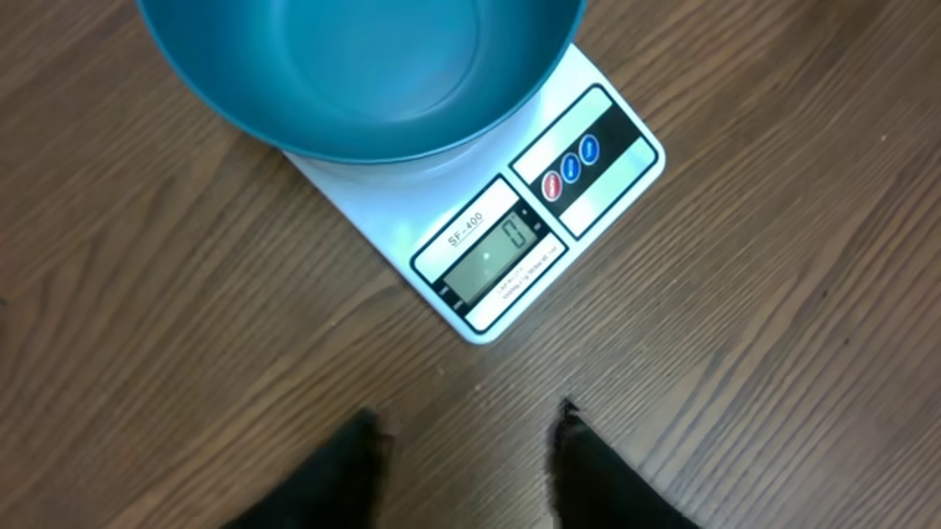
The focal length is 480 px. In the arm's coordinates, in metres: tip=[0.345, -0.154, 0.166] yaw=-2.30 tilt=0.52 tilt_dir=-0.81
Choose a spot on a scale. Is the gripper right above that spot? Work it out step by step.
Scale: pixel (481, 218)
Spot straight below the gripper: (456, 346)
Gap right in the picture ~ 0.012 m
Gap up in the picture ~ 0.069 m
Picture right, in the arm's axes = (cos(yaw), sin(yaw)) = (cos(-2.30), sin(-2.30)) = (-0.666, -0.746)
Picture up, in the arm's axes = (-sin(yaw), cos(yaw)) = (0.746, -0.666)
Move = gap right * picture right + gap up * picture up = 0.012 * (-0.666, -0.746) + 0.069 * (0.746, -0.666) = (0.043, -0.055) m
New position = tip + move = (0.345, -0.154) + (0.043, -0.055) = (0.388, -0.209) m
Length of the move = sqrt(0.043**2 + (-0.055)**2) = 0.070 m
Lined up (within 0.02 m)? 0.070 >= 0.02, so no
